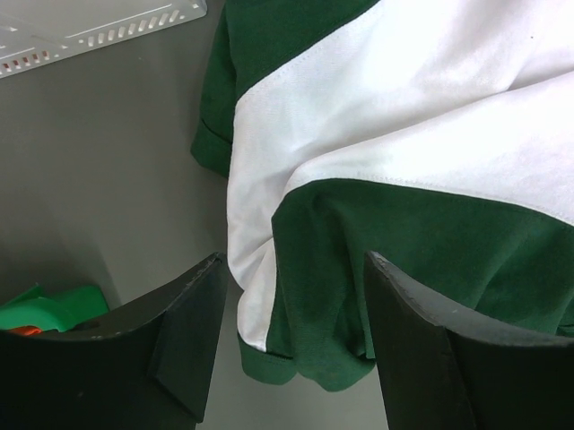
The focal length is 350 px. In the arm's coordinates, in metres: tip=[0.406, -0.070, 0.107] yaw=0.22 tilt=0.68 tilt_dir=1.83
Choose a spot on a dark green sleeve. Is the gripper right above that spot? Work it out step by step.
Dark green sleeve: pixel (213, 136)
Spot straight below the gripper: (296, 240)
Offset right in the picture ≈ -0.047 m
Offset up in the picture ≈ 0.054 m
Picture right, in the arm's axes = (cos(yaw), sin(yaw)) = (cos(0.22), sin(0.22)) = (0.976, 0.218)
Picture up, in the arm's axes = (-sin(yaw), cos(yaw)) = (-0.218, 0.976)
Move = offset right × picture right + offset up × picture up = -0.047 × (0.976, 0.218) + 0.054 × (-0.218, 0.976) = (-0.058, 0.042) m
New position = tip + move = (0.406, -0.070) + (-0.058, 0.042) = (0.348, -0.028) m
Distance to move = √((-0.058)² + 0.042²) = 0.072 m
Lined up (within 0.02 m)? 0.072 ≥ 0.02, so no
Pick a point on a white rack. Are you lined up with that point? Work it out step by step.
White rack: pixel (42, 31)
Spot straight below the gripper: (296, 240)
Offset right in the picture ≈ -0.127 m
Offset up in the picture ≈ 0.106 m
Picture right, in the arm's axes = (cos(yaw), sin(yaw)) = (cos(0.22), sin(0.22)) = (0.976, 0.218)
Picture up, in the arm's axes = (-sin(yaw), cos(yaw)) = (-0.218, 0.976)
Move = offset right × picture right + offset up × picture up = -0.127 × (0.976, 0.218) + 0.106 × (-0.218, 0.976) = (-0.147, 0.076) m
New position = tip + move = (0.406, -0.070) + (-0.147, 0.076) = (0.259, 0.006) m
Distance to move = √((-0.147)² + 0.076²) = 0.165 m
Lined up (within 0.02 m)? 0.165 ≥ 0.02, so no
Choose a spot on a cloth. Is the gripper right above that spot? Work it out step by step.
Cloth: pixel (399, 129)
Spot straight below the gripper: (296, 240)
Offset right in the picture ≈ 0.060 m
Offset up in the picture ≈ 0.057 m
Picture right, in the arm's axes = (cos(yaw), sin(yaw)) = (cos(0.22), sin(0.22)) = (0.976, 0.218)
Picture up, in the arm's axes = (-sin(yaw), cos(yaw)) = (-0.218, 0.976)
Move = offset right × picture right + offset up × picture up = 0.060 × (0.976, 0.218) + 0.057 × (-0.218, 0.976) = (0.046, 0.069) m
New position = tip + move = (0.406, -0.070) + (0.046, 0.069) = (0.452, -0.001) m
Distance to move = √(0.046² + 0.069²) = 0.083 m
Lined up (within 0.02 m)? 0.083 ≥ 0.02, so no
